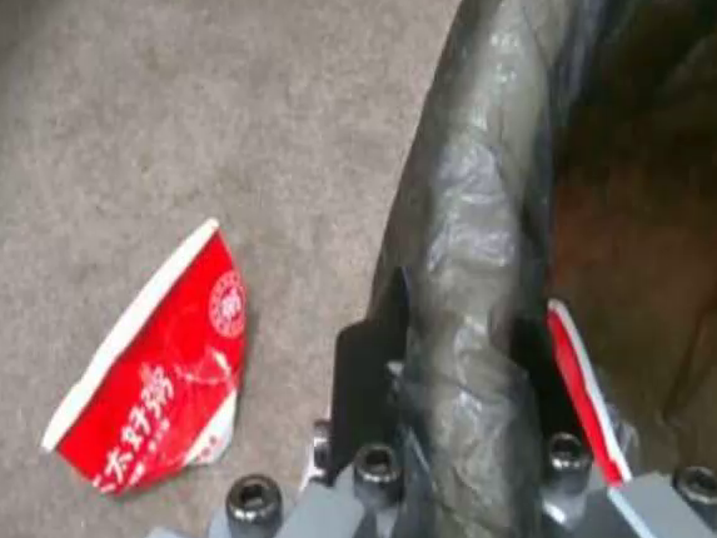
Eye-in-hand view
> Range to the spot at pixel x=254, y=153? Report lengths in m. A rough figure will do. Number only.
0.63
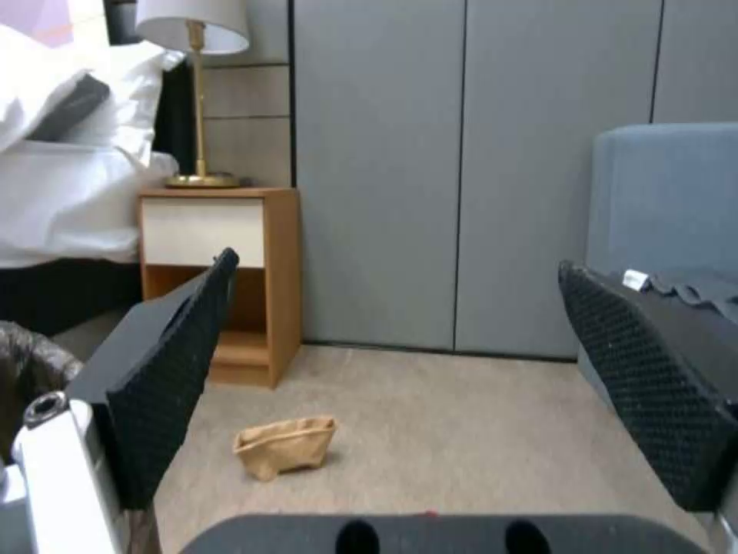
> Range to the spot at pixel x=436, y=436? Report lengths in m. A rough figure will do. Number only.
0.87
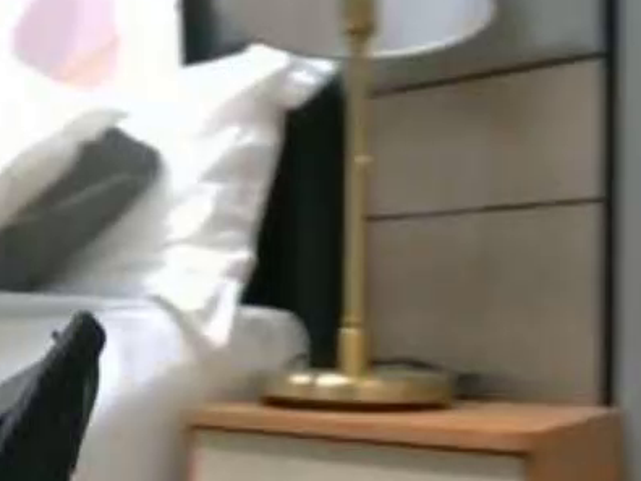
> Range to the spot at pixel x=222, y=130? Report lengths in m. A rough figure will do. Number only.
1.03
